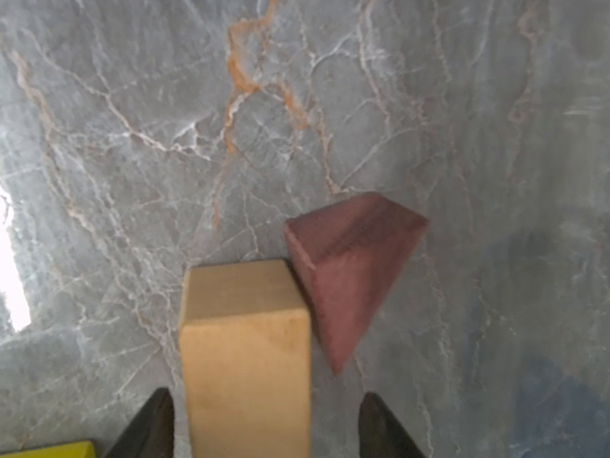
<question>Compared with the maroon wooden triangle, which side edge of the frame is the tan wooden bar farther from, left or right?</question>
<answer>right</answer>
<question>Suppose a robot labels objects in order along a horizontal pass, and the tan wooden bar gets an earlier label than the maroon wooden triangle. Did it start at the left or right?</question>
<answer>left</answer>
